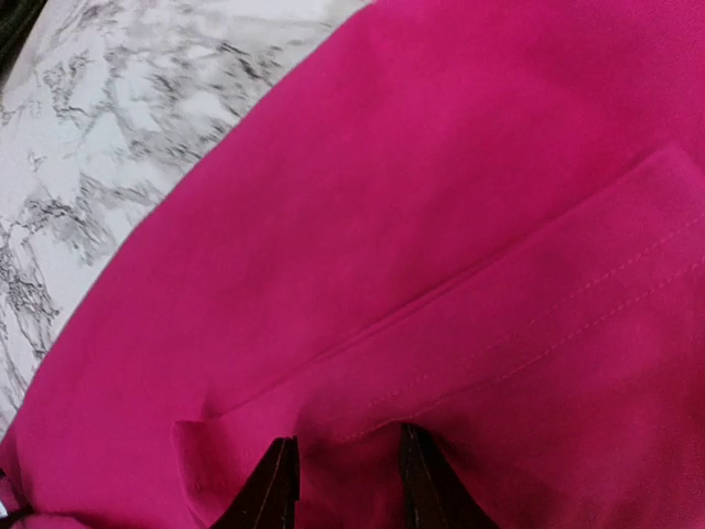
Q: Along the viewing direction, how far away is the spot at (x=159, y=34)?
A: 13.6 cm
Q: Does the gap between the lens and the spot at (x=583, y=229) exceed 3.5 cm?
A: yes
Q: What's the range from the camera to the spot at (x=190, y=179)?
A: 12.4 cm
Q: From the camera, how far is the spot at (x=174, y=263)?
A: 12.4 cm
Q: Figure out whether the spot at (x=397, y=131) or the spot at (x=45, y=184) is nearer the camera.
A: the spot at (x=397, y=131)
